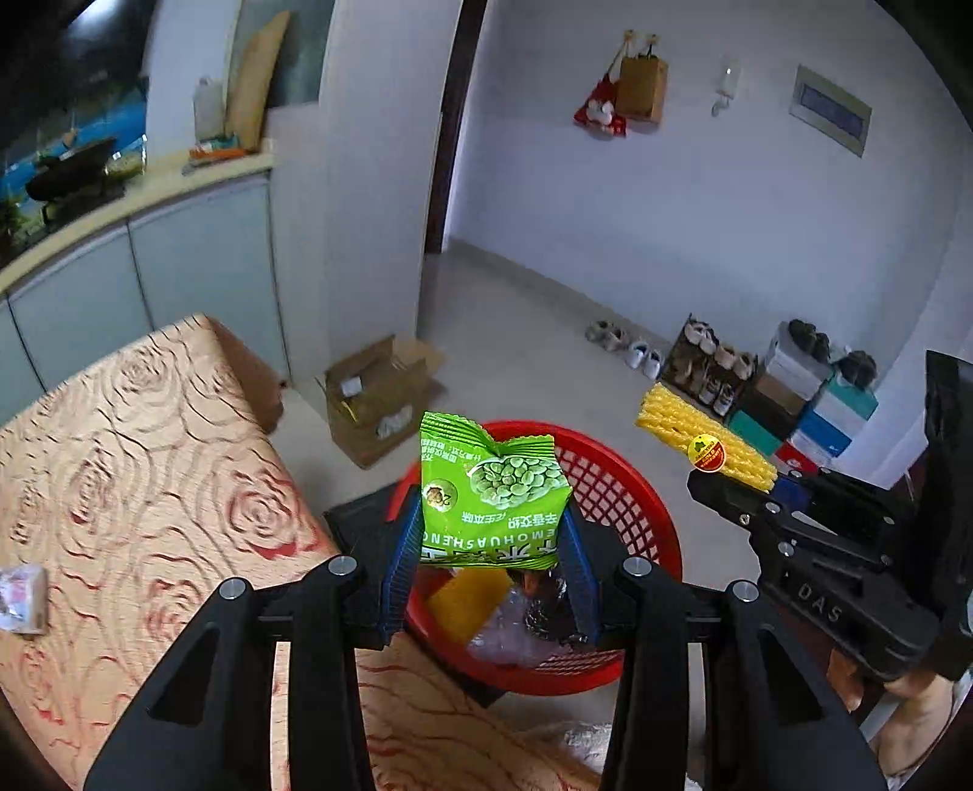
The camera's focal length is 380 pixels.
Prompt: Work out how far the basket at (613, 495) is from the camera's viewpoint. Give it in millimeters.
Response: 299 mm.

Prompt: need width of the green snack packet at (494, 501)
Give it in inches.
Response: 1.8 in.

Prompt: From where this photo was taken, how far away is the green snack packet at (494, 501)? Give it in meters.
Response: 0.112 m.

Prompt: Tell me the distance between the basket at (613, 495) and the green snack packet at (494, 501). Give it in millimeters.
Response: 219 mm.

